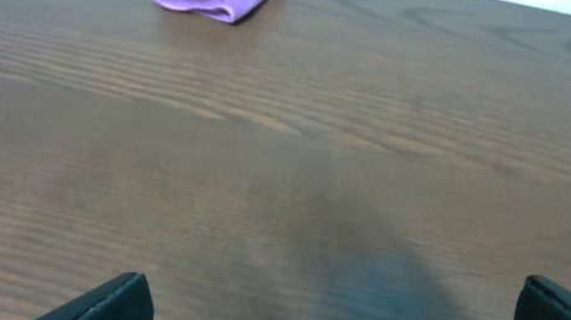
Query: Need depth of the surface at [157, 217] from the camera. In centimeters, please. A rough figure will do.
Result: 26cm.
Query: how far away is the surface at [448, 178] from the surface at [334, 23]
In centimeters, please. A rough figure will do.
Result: 24cm.
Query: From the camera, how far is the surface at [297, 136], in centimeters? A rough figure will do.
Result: 32cm.
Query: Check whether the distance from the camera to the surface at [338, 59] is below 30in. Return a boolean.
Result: True
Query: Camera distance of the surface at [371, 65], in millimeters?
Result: 396mm.
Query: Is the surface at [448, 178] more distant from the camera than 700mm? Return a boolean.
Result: False
